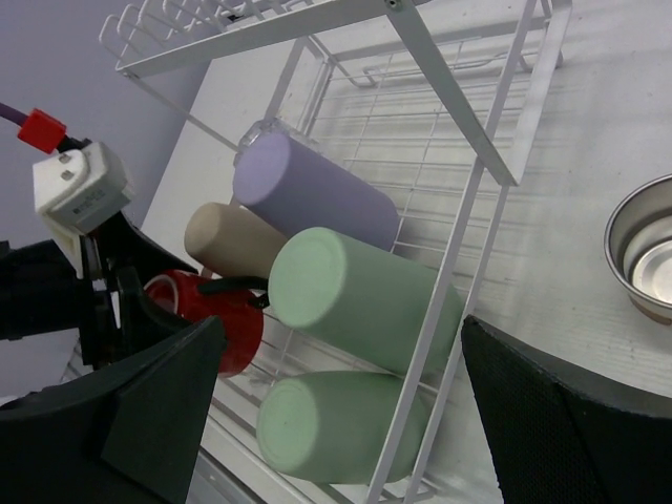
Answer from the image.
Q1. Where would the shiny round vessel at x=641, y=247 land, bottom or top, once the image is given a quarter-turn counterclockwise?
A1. top

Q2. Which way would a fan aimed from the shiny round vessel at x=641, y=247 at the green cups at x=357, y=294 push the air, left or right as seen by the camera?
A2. left

